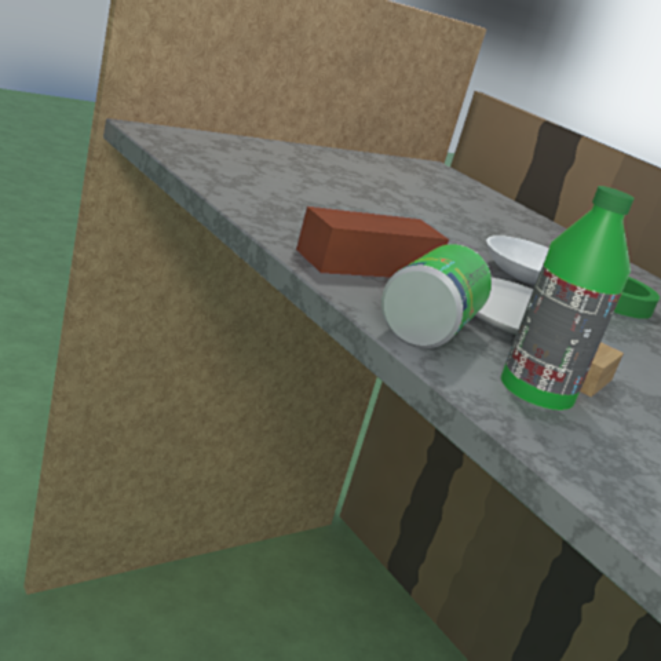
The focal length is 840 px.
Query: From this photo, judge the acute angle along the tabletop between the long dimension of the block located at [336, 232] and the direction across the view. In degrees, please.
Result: 28
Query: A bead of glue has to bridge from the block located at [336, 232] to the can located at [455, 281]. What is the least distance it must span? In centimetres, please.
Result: 6.0
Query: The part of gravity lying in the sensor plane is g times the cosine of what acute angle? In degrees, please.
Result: 23
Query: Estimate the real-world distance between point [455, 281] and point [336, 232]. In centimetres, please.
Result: 16.7
